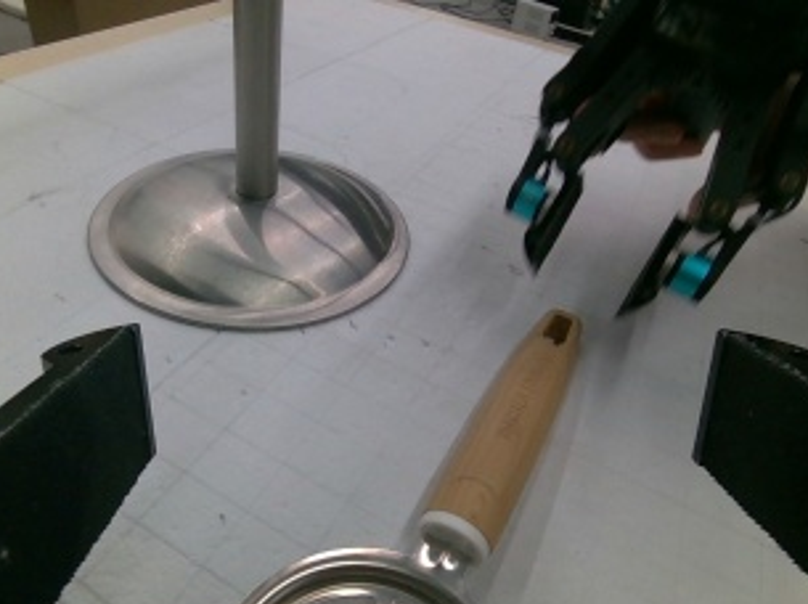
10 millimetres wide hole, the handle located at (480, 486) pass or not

No

